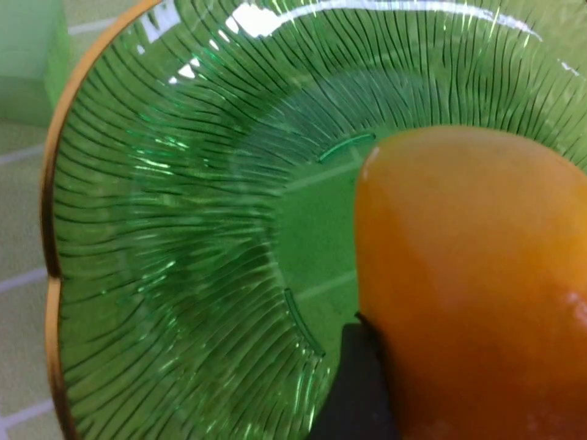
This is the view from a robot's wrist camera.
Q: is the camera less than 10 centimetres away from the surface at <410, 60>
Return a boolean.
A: False
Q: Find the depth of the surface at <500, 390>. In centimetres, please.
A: 8.4 centimetres
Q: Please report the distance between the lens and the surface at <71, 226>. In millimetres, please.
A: 165 millimetres
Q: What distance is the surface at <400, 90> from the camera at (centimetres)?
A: 24.6 centimetres
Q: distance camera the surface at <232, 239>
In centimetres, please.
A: 21.1 centimetres
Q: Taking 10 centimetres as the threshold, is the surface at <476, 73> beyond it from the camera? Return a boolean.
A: True
